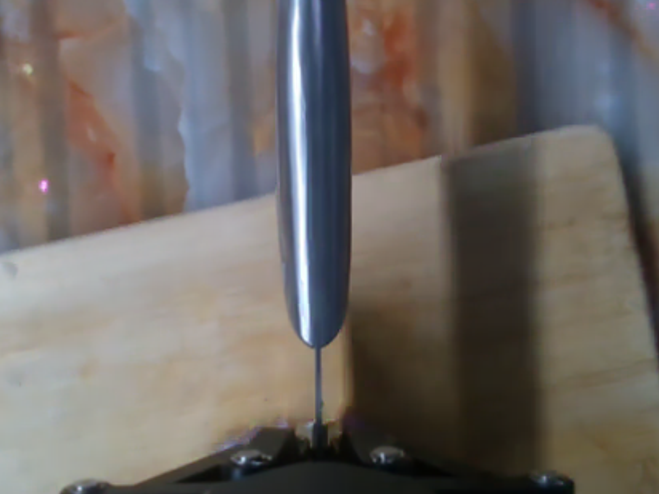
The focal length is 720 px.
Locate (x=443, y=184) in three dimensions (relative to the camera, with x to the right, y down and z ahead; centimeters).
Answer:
(4.5, -2.5, 28.3)

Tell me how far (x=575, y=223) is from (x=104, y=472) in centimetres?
21.2

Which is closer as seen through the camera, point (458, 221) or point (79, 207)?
point (458, 221)

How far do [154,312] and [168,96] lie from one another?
0.09m

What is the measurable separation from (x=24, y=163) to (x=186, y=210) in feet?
0.23

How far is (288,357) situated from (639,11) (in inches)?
7.90

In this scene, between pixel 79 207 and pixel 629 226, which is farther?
pixel 79 207

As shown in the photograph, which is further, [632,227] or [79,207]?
[79,207]

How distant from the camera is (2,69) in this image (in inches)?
11.89

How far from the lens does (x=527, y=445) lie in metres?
0.29

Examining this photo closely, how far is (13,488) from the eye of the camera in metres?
0.29

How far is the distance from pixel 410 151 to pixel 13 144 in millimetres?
166

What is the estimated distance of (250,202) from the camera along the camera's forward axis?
28.5 centimetres

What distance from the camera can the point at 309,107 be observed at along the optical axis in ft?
0.50

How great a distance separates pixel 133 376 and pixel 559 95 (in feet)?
0.68

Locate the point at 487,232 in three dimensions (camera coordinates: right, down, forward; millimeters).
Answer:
(62, -6, 284)

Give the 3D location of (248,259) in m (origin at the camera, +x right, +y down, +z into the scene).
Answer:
(-0.032, 0.005, 0.286)

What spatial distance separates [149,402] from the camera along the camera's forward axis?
0.29m

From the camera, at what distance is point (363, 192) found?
0.28 m

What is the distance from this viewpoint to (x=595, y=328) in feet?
0.94

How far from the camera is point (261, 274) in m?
0.29
